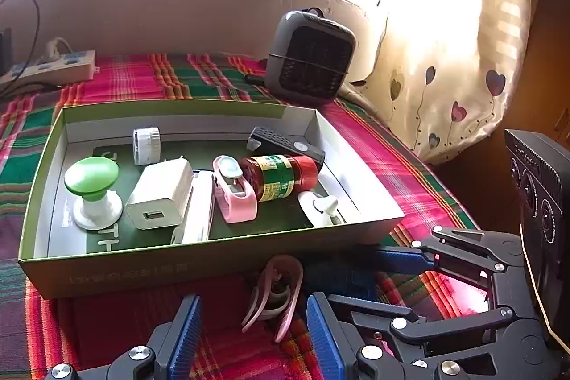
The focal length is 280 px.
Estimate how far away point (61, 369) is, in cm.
6.2
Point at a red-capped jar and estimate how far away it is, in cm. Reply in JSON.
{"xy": [280, 175], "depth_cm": 18.1}
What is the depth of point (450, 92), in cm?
43.9
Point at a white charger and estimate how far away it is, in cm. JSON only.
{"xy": [159, 193], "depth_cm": 14.1}
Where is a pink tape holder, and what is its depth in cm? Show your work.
Location: (236, 189)
Edge pixels: (215, 195), (249, 183)
Span in the image = sqrt((249 - 215)^2 + (195 - 183)^2) = 36 px
Real span ≈ 2.4 cm
Depth = focal length * real span / span in the image = 280 * 2.4 / 36 = 18.7 cm
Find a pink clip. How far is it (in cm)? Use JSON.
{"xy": [276, 298], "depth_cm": 14.4}
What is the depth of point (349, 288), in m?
0.16
